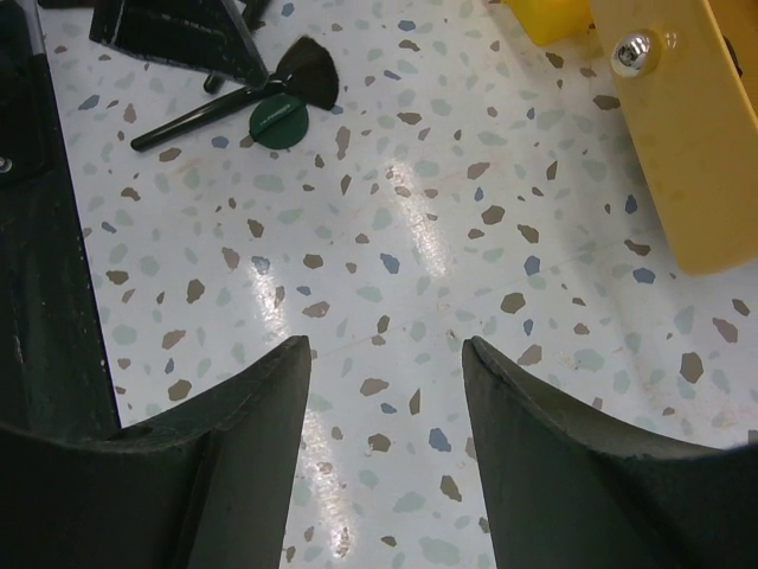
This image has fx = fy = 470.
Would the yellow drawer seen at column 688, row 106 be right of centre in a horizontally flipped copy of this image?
no
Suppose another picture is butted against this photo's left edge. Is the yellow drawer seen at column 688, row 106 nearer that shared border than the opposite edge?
no
